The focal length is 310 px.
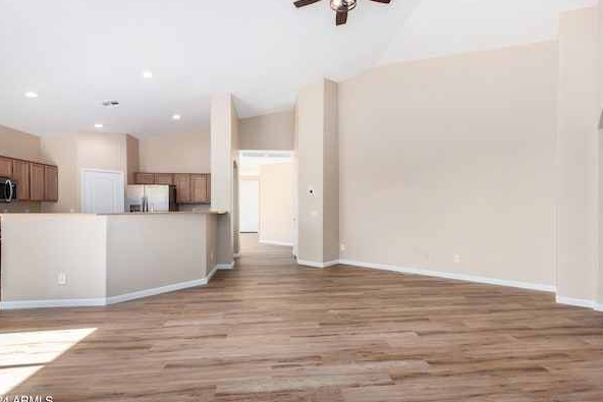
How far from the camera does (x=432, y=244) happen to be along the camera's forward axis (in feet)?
16.8

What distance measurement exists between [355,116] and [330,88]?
0.75 m

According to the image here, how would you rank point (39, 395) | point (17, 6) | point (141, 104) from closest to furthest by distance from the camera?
1. point (39, 395)
2. point (17, 6)
3. point (141, 104)

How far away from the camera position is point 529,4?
3806 mm

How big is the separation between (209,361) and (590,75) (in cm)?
504

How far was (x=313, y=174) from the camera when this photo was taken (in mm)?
5950

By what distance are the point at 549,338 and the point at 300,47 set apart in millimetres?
4580

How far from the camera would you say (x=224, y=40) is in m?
3.98

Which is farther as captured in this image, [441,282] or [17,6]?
[441,282]

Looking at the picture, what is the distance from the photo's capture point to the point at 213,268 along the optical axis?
5344 mm

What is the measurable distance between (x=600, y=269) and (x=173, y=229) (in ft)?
17.4

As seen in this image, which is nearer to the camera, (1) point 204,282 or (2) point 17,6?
(2) point 17,6

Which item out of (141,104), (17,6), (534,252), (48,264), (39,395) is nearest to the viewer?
(39,395)

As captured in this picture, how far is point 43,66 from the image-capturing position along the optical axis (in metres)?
4.04

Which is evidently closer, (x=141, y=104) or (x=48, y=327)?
(x=48, y=327)

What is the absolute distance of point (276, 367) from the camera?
2.25 meters

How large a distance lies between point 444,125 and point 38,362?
18.6 ft

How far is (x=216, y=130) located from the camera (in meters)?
5.69

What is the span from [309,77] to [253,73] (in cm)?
117

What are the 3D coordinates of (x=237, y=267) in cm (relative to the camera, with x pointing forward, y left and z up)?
(592, 123, -128)

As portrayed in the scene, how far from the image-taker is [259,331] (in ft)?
9.53

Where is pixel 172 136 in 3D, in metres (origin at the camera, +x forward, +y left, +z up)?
(7.85, 3.27, 1.63)

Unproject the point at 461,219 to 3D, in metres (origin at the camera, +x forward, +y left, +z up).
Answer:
(4.84, -2.57, -0.29)
